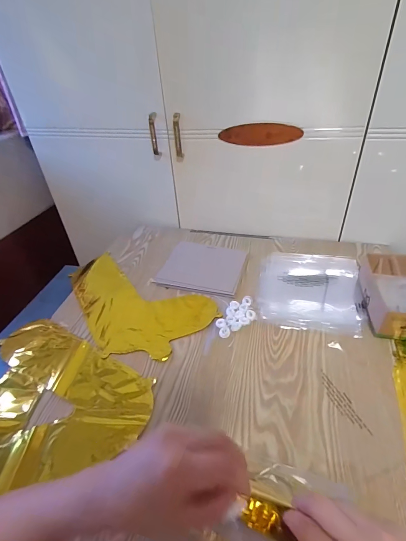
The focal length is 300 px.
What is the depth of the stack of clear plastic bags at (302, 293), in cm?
67.4
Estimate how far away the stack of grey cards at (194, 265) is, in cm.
74.4
